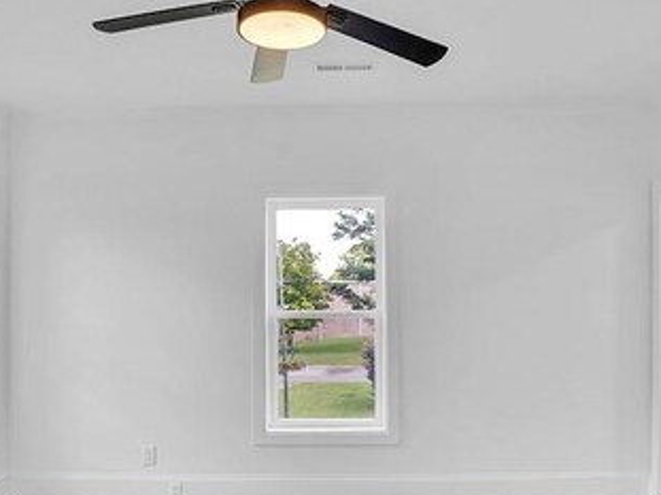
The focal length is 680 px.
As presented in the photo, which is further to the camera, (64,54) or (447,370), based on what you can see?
(447,370)

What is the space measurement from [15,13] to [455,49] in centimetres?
213

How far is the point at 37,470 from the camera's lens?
14.6 feet

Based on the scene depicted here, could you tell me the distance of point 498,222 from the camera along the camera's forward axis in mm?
4581

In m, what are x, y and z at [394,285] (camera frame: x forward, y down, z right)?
(4.53, 0.27, 0.43)

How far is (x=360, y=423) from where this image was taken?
456 centimetres

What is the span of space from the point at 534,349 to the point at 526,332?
0.13 m

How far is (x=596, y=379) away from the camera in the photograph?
4.46 m

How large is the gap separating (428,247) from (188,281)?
1625 millimetres

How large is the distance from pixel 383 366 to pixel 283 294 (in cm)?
84

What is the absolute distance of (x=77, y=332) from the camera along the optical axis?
454 centimetres

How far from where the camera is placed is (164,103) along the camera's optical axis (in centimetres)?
452

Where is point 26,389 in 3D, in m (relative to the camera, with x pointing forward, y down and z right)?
(4.52, 0.97, -2.06)

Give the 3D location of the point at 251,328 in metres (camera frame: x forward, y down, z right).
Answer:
(4.52, 0.55, -0.53)

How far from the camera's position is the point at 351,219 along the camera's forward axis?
184 inches

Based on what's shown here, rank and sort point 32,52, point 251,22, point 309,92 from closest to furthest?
point 251,22
point 32,52
point 309,92

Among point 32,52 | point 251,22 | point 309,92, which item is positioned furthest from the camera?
point 309,92

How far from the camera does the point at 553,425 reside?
4.43m

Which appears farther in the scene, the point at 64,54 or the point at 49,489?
the point at 49,489

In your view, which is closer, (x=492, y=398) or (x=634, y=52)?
(x=634, y=52)

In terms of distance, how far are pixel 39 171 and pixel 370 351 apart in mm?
2566

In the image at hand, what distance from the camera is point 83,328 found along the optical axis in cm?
454

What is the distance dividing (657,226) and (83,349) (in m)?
3.88
